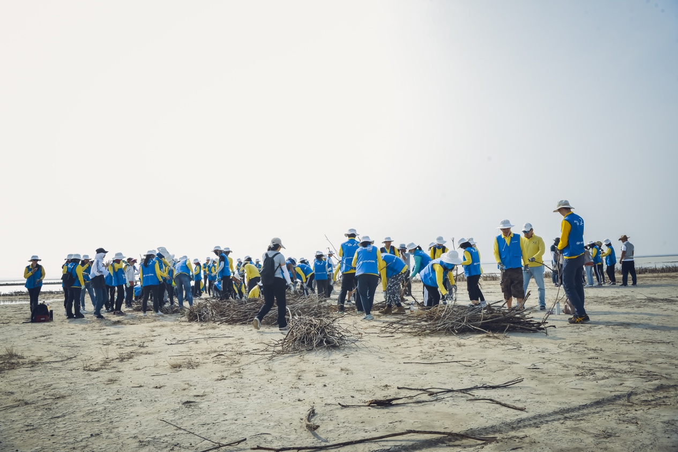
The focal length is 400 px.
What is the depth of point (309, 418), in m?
3.24
